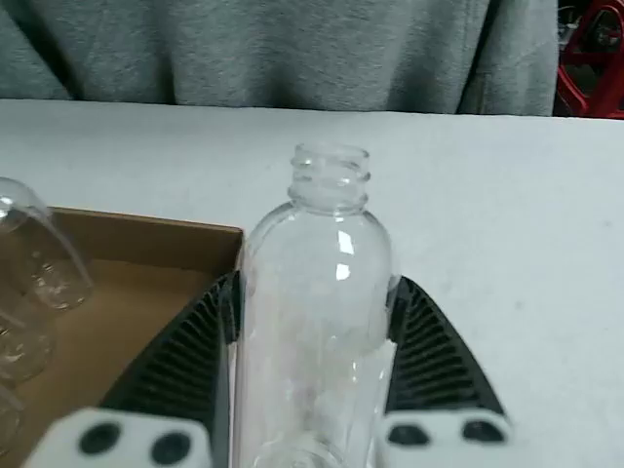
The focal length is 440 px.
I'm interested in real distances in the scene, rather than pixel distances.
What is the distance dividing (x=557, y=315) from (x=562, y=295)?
18mm

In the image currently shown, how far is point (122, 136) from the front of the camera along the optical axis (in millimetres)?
407

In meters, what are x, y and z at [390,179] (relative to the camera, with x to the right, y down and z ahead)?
(0.061, -0.047, 0.382)

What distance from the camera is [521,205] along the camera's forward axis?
0.367 meters

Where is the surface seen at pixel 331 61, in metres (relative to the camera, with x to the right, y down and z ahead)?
(0.010, -0.154, 0.394)

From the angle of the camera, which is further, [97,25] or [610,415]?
[97,25]

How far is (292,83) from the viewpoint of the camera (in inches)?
16.73

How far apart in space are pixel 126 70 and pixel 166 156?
0.321ft

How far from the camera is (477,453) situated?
2.73 inches

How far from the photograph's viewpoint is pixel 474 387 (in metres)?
0.088

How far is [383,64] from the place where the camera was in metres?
0.395

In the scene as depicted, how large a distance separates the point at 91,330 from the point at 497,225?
30.5cm

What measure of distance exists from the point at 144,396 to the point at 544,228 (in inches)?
13.53

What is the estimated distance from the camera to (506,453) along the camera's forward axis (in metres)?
0.069

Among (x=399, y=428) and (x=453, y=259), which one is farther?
(x=453, y=259)

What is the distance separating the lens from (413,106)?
0.448 m

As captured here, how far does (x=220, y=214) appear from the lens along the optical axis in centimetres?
35.1

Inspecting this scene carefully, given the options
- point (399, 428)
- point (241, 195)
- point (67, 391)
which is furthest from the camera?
point (241, 195)

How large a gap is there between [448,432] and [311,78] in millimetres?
387

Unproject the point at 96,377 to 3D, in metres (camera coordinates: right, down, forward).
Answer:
(-0.136, 0.087, 0.268)

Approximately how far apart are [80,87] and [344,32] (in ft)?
0.906

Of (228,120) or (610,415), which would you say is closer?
(610,415)

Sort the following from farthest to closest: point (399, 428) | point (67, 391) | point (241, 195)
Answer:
1. point (241, 195)
2. point (67, 391)
3. point (399, 428)
